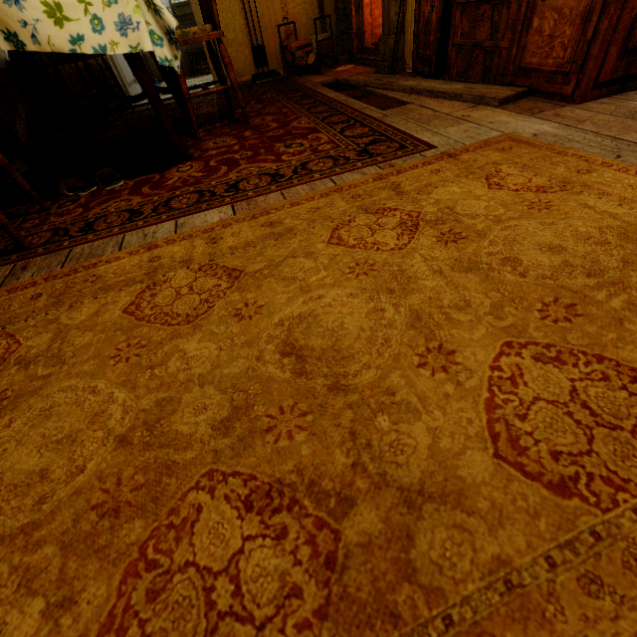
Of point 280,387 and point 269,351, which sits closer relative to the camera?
point 280,387

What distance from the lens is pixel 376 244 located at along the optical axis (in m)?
1.04

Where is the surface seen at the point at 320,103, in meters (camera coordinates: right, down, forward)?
(0.02, -1.80, 2.66)

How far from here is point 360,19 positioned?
3.74 meters

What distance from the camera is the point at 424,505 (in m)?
0.50

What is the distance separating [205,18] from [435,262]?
2.66 metres

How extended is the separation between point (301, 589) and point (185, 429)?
362mm

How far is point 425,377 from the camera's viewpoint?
2.19 ft

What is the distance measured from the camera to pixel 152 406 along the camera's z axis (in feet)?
2.35

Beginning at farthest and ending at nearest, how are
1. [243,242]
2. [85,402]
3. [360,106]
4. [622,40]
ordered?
1. [360,106]
2. [622,40]
3. [243,242]
4. [85,402]

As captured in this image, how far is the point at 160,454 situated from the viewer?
63 centimetres

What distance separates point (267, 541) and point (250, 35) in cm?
517

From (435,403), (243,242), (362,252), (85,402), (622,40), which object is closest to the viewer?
(435,403)

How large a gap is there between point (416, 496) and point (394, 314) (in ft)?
1.38

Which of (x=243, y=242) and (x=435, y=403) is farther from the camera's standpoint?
(x=243, y=242)

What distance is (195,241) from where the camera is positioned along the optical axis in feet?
4.08

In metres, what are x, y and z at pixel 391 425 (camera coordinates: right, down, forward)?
(0.14, 0.20, 0.60)

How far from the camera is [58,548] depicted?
54cm

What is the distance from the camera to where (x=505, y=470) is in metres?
0.52

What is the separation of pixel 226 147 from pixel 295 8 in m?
3.23

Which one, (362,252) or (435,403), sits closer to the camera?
(435,403)

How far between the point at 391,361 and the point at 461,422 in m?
0.18

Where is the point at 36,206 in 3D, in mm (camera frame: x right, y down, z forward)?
(-1627, -645, 1836)
